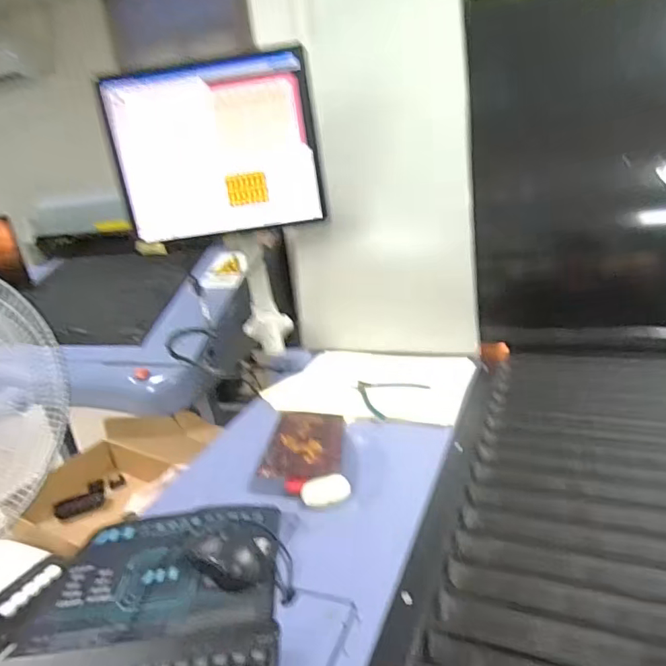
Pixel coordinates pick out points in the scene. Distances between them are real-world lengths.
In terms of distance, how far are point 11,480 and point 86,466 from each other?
40.8 cm

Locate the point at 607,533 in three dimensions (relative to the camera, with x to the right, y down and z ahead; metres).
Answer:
(0.297, 0.218, 0.568)

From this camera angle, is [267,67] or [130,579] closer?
[130,579]

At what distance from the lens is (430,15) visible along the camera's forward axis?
105.2 centimetres

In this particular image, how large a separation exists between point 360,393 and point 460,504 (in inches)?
12.37

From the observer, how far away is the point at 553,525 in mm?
593

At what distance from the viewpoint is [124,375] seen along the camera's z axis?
1.79 m

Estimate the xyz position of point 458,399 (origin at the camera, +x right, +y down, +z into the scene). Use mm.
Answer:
(208, 110, 867)

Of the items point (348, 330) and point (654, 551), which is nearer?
point (654, 551)

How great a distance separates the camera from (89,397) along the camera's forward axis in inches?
68.85

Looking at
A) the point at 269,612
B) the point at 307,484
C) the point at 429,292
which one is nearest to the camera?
the point at 269,612

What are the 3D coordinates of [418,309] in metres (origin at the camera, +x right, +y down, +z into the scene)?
(0.167, -0.047, 1.029)

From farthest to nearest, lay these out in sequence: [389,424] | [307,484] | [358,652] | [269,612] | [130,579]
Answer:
[389,424] > [307,484] > [130,579] > [269,612] > [358,652]

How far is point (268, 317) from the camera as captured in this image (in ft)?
3.51

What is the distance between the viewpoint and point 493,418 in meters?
0.81

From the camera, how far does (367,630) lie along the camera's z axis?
19.15 inches

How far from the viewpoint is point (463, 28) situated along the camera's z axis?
3.323 feet

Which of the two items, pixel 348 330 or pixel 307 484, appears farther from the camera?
pixel 348 330

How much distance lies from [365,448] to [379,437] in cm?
3.1

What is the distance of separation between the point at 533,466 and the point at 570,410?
0.18 metres

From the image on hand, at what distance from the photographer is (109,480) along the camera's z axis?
1.26 m

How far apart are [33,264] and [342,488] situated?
2.02 meters

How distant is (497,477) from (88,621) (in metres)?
0.50
